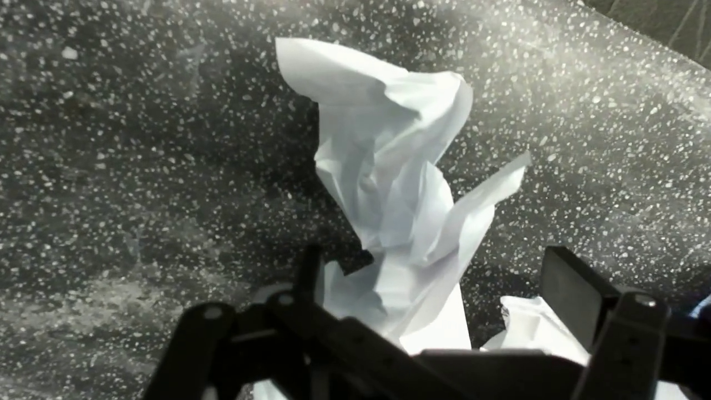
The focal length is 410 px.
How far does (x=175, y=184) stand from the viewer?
183mm

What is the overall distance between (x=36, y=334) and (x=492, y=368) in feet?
0.729

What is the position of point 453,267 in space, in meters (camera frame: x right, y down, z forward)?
(0.036, 0.024, 0.151)

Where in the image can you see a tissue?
(389, 211)

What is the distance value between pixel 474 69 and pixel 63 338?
238mm

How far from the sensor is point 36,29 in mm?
155

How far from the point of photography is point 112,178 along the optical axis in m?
0.179

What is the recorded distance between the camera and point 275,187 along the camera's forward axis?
0.618 ft

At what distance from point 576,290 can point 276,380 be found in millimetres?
100

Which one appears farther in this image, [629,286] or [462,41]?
[629,286]

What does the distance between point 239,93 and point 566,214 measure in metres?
0.171

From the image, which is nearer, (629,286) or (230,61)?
(230,61)

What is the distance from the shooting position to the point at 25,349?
8.08 inches

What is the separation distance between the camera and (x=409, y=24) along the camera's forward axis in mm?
169

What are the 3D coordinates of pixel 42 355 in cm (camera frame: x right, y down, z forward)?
(-16.0, 7.8, 20.8)

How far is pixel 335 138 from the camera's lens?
0.157 meters

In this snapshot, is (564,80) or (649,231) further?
(649,231)

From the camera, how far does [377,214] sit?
6.04 inches
